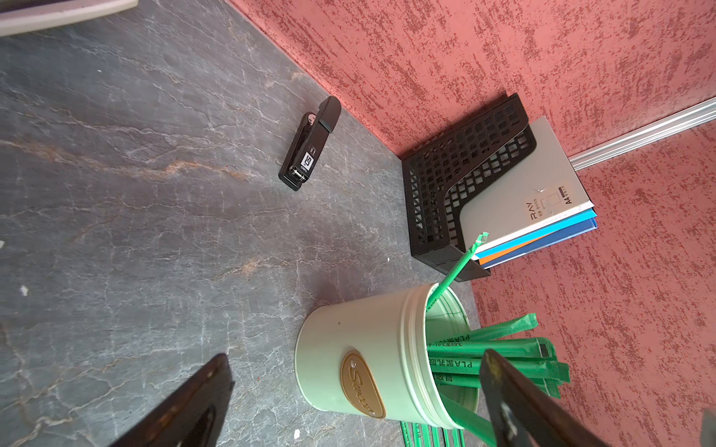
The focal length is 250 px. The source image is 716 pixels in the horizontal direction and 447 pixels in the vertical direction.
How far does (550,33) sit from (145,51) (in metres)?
0.597

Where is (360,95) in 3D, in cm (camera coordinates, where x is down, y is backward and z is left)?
(-25.1, -53.5, -1.0)

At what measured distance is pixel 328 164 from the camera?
0.422m

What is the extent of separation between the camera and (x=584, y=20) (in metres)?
0.422

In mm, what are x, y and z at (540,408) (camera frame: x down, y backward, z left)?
(47, -67, -49)

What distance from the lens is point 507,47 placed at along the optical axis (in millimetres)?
455

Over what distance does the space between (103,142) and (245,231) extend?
0.426 ft

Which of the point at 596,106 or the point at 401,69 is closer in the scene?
the point at 401,69

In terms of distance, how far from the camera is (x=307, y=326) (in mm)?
284

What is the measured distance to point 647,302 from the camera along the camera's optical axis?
1.909ft

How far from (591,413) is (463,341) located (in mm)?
649

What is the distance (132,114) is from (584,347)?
95.5 cm

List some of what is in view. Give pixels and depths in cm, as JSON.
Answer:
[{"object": "brown oval badge", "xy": [362, 383], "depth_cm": 21.1}]

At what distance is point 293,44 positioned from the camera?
44.3 centimetres

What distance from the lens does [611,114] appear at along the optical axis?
60.8 centimetres

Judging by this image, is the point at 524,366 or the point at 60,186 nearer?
the point at 60,186

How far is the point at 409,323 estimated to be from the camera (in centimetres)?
19.9
